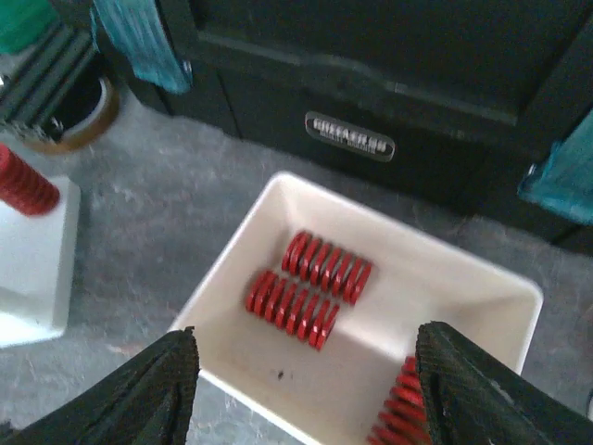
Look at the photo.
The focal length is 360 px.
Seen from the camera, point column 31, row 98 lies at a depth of 28.7 cm.
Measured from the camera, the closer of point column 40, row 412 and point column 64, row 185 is point column 40, row 412.
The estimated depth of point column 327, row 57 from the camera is 17.7 cm.
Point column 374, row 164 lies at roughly 24.4 cm from the camera.
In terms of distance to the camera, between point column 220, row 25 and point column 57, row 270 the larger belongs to point column 57, row 270.
